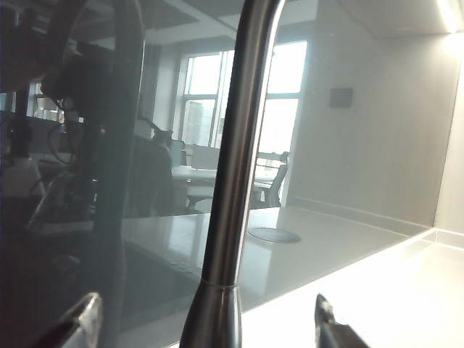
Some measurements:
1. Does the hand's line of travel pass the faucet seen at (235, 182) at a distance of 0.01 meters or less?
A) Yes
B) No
B
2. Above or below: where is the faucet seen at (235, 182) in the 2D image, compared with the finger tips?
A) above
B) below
A
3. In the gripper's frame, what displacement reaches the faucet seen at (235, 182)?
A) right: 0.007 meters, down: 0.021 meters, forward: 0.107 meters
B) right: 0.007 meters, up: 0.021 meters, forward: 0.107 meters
A
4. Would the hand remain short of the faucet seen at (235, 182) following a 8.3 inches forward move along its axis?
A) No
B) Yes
A
